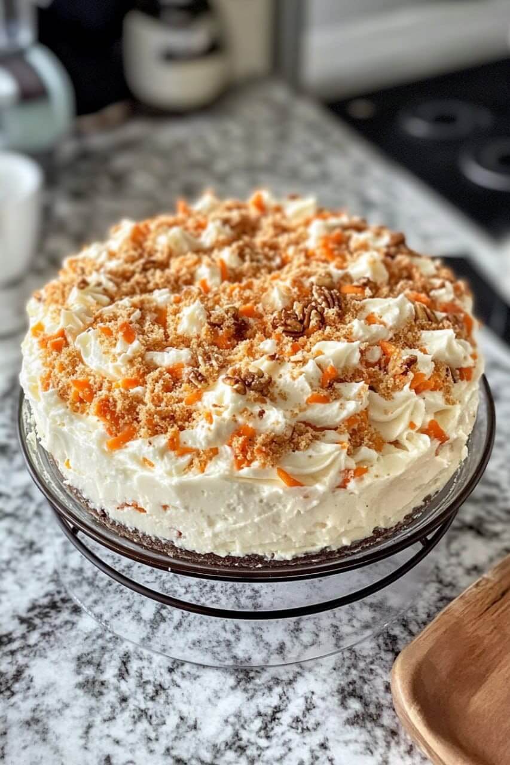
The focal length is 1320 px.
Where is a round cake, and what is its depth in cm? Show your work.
Location: (254, 378)
Edges: (21, 374), (476, 382)
Size in pixels = √((476 - 21)² + (382 - 374)²) = 455 px
Actual size ≈ 24.5 cm
Depth = focal length · actual size / size in pixels = 1320 · 24.5 / 455 = 71.1 cm
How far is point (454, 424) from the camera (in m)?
0.70
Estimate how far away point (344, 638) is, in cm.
73.0
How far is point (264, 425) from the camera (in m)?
0.68
